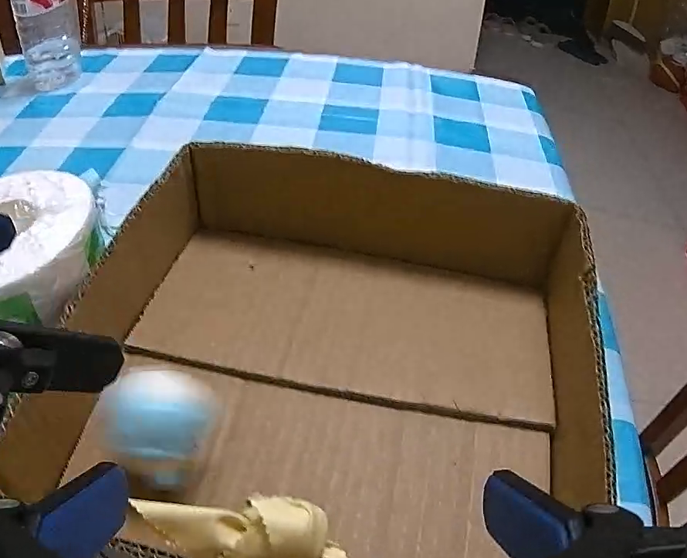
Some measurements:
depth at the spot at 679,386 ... 1.332m.
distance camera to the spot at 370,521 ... 0.255m.
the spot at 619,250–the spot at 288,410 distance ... 1.692m.
